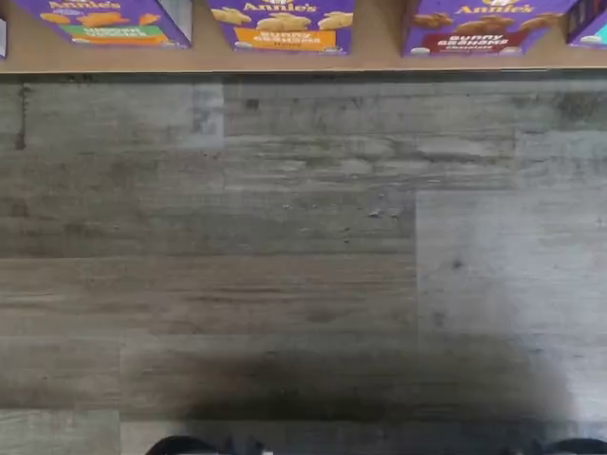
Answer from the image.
Input: Distance from camera to the spot at pixel x=403, y=293: does it exceed 500 millimetres? Write 1 for yes and 0 for no.
Output: 1
Input: Tell me how far into the scene the spot at pixel x=234, y=386 sits, measured from the camera.
Output: 746 millimetres
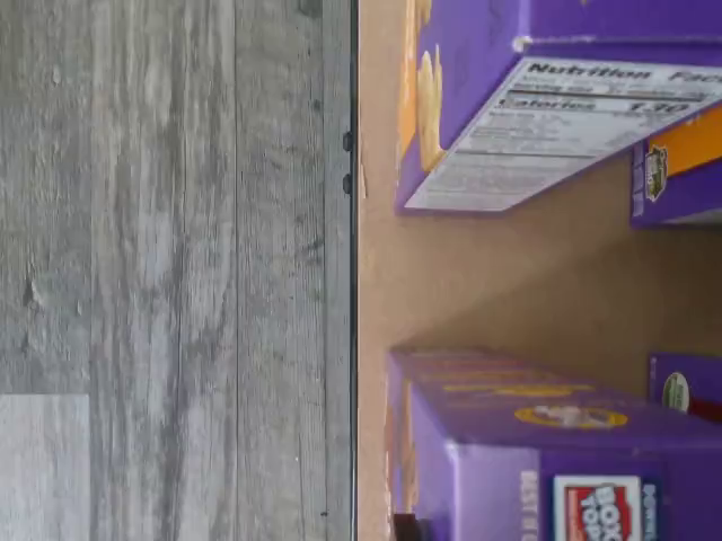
Input: Distance from camera to the spot at pixel x=17, y=89: does it exceed 600 millimetres? Write 1 for yes and 0 for no.
Output: 0
Input: Tell me how far into the scene the spot at pixel x=534, y=116 sits, measured from the camera.
Output: 138 millimetres
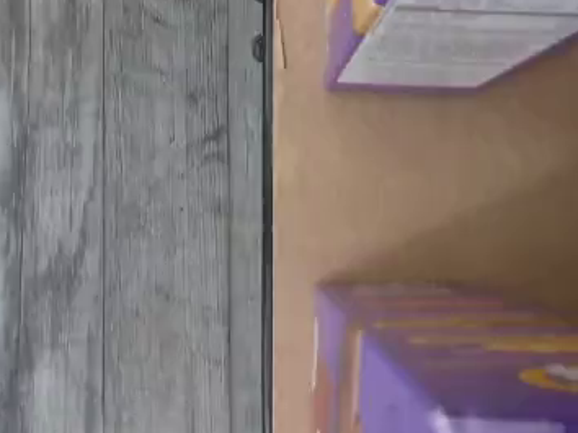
Input: Distance from camera to the spot at pixel x=131, y=131: does it exceed 520 millimetres? Write 1 for yes and 0 for no.
Output: 0
Input: Tell me how far into the scene the spot at pixel x=151, y=178 sits, measured from the camera.
Output: 373 millimetres
